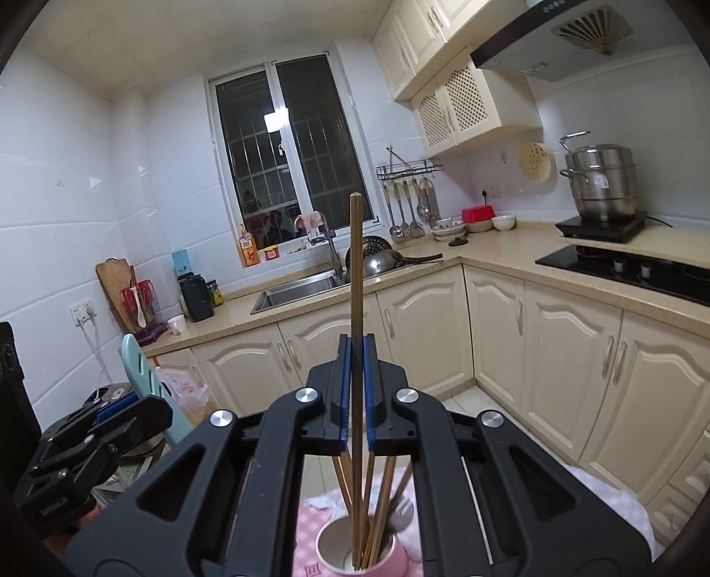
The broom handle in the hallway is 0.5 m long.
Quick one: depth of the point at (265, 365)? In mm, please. Roughly 1094mm
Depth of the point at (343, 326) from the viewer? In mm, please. Roughly 1137mm
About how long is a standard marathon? About 42.2 km
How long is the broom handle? 0.5 m
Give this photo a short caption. Gripper holding chopsticks in a kitchen
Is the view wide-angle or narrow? Wide-angle, with curved distortion
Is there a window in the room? Yes, there is.
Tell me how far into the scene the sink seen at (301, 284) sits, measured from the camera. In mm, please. Roughly 1465mm
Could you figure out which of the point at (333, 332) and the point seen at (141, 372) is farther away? The point at (333, 332)
